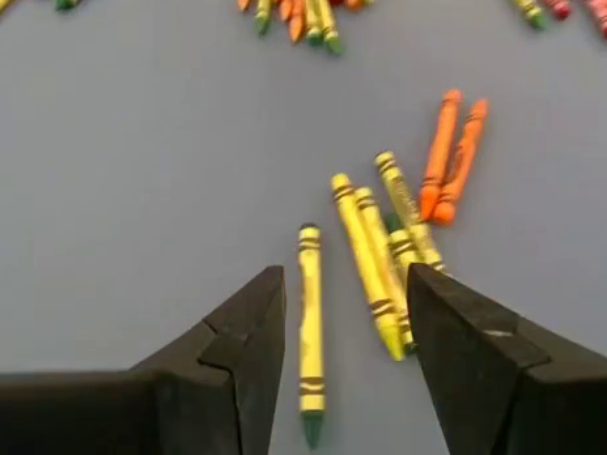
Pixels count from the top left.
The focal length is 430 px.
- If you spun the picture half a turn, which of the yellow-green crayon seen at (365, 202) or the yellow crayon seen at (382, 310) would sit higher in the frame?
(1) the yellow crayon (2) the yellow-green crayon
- 1
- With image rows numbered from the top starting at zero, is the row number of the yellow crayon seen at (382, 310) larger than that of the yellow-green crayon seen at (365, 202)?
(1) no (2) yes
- 2
